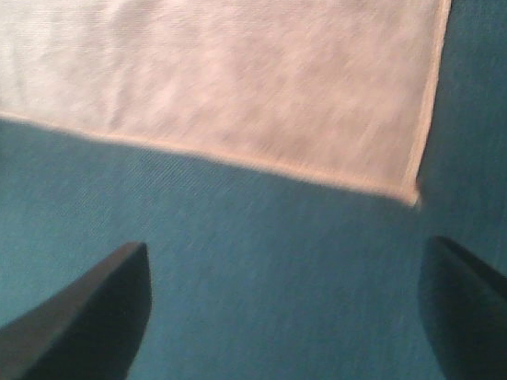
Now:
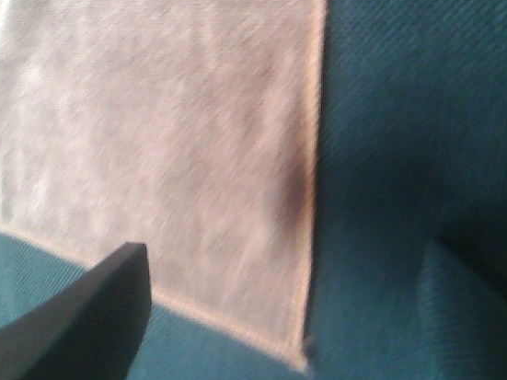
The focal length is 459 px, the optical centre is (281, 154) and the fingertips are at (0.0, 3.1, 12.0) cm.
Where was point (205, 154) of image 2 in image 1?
[347, 48]
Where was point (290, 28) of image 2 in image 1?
out of view
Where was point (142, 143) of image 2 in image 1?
[285, 45]
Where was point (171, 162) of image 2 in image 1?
[313, 57]
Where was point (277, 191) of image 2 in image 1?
[408, 69]
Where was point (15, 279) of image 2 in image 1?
[124, 180]
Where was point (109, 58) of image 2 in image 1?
out of view
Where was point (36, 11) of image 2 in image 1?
out of view
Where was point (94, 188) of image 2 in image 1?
[227, 87]
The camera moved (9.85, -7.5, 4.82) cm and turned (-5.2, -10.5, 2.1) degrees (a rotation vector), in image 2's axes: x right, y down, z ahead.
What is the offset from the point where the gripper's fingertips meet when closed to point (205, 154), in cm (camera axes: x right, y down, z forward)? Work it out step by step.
Same point in image 1: (347, 48)
Lens distortion: small
Without the rotation = (347, 48) rotated by (5.2, 10.5, -2.1) degrees = (434, -7)
Shift in x = 434 - 205 = 229 px
Pixels from centre = 434 - 281 = 153 px
Depth = (focal length * move right - pixels from centre * move ahead) / shift = (459 * 9.85 - 153 * 4.82) / 229 = (4521.15 - 737.46) / 229 = 3783.69 / 229 = 16.5 cm
Right of the camera = (x - centre x) * depth / focal length = (205 - 281) * 16.5 / 459 = -2.7 cm
Down from the camera = (y - centre y) * depth / focal length = (154 - 154) * 16.5 / 459 = 0.0 cm
From the fingertips = (right, down, depth) - fingertips = (-2.7, 0.0, 16.5) - (0.0, 3.1, 12.0) = (-2.7, -3.1, 4.5) cm
Between the fingers? no
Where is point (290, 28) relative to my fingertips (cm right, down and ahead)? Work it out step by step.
Same point in image 1: out of view, so can't triangulate
Estimated depth ≈ 13.7 cm
Right of the camera = (x - centre x) * depth / focal length = (290 - 281) * 13.7 / 459 = 0.3 cm
Down from the camera = (y - centre y) * depth / focal length = (28 - 154) * 13.7 / 459 = -3.8 cm
From the fingertips = (right, down, depth) - fingertips = (0.3, -3.8, 13.7) - (0.0, 3.1, 12.0) = (0.3, -6.9, 1.7) cm
Between the fingers? no
